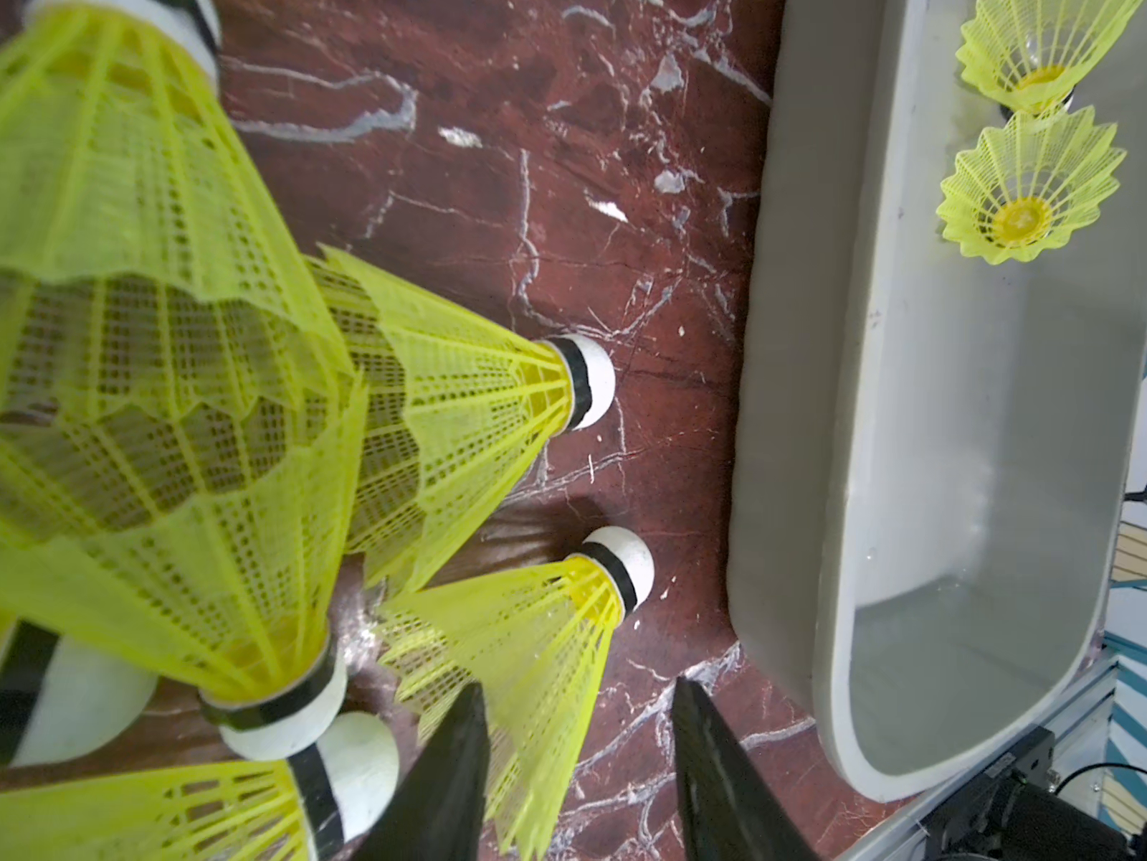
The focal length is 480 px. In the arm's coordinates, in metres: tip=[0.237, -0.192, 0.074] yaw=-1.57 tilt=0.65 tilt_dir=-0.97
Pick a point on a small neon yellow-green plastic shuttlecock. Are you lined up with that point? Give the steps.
Small neon yellow-green plastic shuttlecock: at (215, 811)
Spot straight below the gripper: (516, 633)
Gap right in the picture ≈ -0.063 m
Gap up in the picture ≈ -0.022 m
Picture right, in the arm's axes = (cos(yaw), sin(yaw)) = (cos(-1.57), sin(-1.57)) = (0.001, -1.000)
Picture up, in the arm's axes = (-sin(yaw), cos(yaw)) = (1.000, 0.001)
Move = gap right × picture right + gap up × picture up = -0.063 × (0.001, -1.000) + (-0.022) × (1.000, 0.001) = (-0.022, 0.063) m
New position = tip + move = (0.237, -0.192) + (-0.022, 0.063) = (0.215, -0.129) m
Length of the move = √((-0.022)² + 0.063²) = 0.067 m
Lined up (within 0.02 m)? 0.067 ≥ 0.02, so no
